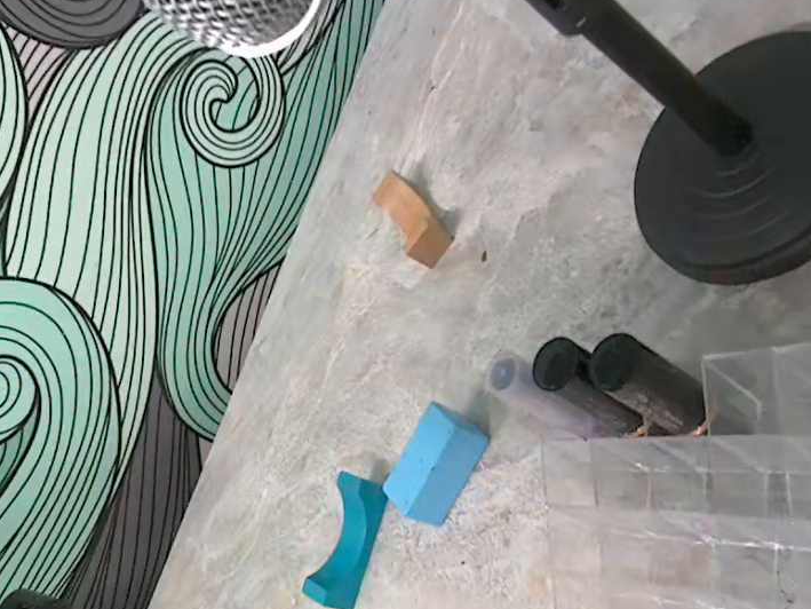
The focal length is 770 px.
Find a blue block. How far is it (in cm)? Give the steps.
Position in the image: (442, 453)
Edge pixels: (406, 515), (462, 419)
Span in pixels = √((462 - 406)² + (515 - 419)²) = 111 px
Physical span ≈ 5.8 cm
Distance from the camera = focal length · physical span / span in pixels = 770 · 5.8 / 111 = 40.2 cm
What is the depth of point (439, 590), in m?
0.414
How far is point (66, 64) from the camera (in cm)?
57.6
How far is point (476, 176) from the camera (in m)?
0.460
